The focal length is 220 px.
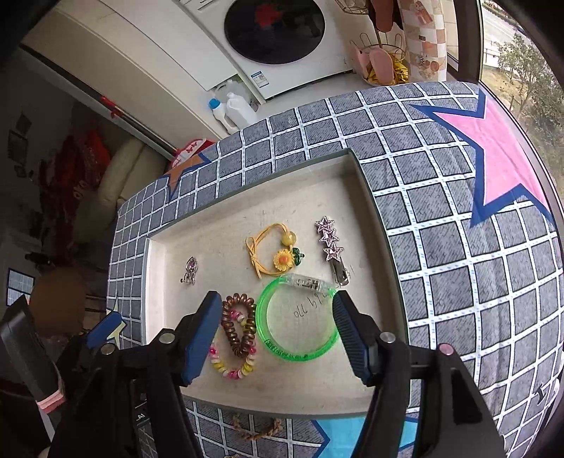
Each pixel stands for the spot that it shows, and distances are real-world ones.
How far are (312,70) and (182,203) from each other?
114.5 centimetres

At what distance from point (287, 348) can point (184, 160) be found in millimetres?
1119

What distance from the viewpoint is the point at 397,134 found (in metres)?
0.18

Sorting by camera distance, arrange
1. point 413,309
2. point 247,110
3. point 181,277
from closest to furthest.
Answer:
point 413,309 < point 181,277 < point 247,110

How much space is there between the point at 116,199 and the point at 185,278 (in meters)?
0.97

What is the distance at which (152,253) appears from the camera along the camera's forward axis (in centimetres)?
27.9

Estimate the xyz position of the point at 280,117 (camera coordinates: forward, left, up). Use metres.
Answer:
(0.258, -0.006, 0.166)

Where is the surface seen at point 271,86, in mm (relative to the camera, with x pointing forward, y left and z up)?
(1055, 25, 915)

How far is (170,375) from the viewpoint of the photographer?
54 mm

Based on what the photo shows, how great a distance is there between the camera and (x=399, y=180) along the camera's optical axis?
173 mm

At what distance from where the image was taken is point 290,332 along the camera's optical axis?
0.18 m

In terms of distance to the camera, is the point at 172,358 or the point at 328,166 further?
the point at 328,166

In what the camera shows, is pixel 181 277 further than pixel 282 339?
Yes

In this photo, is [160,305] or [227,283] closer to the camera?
[227,283]

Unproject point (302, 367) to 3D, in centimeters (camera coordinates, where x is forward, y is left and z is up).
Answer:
(16.3, -2.3, -10.9)

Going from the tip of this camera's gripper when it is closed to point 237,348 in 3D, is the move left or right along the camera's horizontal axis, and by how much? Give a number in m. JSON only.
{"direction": "left", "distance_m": 0.037}

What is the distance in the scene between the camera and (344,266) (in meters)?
0.17

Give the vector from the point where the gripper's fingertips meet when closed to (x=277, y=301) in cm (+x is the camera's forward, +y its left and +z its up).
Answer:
(6.2, 0.0, -1.9)

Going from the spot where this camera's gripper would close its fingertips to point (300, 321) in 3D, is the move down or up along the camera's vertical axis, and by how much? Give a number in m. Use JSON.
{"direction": "down", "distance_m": 0.033}

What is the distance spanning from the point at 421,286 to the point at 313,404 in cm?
13.5

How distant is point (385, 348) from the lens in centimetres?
6.4

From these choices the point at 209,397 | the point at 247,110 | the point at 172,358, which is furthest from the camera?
the point at 247,110

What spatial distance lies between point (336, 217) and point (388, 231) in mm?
49

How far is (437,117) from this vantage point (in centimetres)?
16.3

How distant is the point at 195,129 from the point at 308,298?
112.7cm

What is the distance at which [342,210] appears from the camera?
7.48 inches

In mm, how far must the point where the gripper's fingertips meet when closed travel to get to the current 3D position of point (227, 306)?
83
